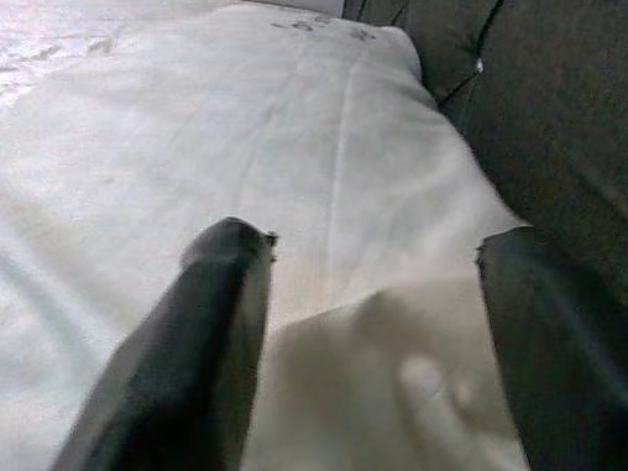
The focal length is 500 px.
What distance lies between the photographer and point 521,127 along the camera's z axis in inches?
11.74

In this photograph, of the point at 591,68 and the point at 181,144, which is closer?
the point at 181,144

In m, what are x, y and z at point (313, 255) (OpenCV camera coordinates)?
(0.000, 0.006, 0.160)

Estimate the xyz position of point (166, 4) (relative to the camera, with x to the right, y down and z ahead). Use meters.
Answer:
(-0.322, -0.505, 1.105)

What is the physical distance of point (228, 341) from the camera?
0.220 ft

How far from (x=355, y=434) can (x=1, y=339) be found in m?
0.105

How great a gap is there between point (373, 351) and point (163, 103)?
176 mm

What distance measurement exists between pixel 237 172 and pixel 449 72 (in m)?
0.294

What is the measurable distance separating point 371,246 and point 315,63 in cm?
18.2

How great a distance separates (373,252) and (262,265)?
70 millimetres

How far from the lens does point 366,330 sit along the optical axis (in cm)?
12.2

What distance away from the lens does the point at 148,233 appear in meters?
0.169

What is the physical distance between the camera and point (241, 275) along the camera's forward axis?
7.9 cm

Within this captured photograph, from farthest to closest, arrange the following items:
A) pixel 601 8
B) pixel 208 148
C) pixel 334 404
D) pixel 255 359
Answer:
pixel 601 8, pixel 208 148, pixel 334 404, pixel 255 359

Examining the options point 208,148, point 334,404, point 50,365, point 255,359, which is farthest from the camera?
point 208,148

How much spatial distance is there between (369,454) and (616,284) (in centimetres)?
15.5

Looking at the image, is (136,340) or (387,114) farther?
(387,114)

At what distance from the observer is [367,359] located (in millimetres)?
119

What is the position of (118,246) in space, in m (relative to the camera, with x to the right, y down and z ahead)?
(-0.063, 0.004, 0.165)

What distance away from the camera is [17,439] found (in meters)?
0.129

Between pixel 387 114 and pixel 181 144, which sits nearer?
pixel 181 144

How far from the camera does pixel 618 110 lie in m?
0.216

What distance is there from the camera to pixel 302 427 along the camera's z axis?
113 millimetres
